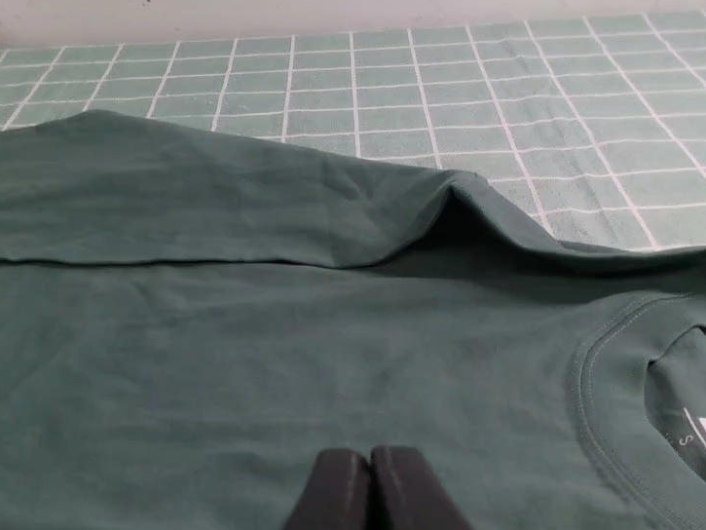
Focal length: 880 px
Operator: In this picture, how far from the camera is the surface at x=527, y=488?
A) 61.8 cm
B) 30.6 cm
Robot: B) 30.6 cm
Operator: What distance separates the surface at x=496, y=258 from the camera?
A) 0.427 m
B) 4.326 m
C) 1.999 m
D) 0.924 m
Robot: A) 0.427 m
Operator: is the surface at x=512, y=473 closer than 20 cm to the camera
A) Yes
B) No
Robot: B) No
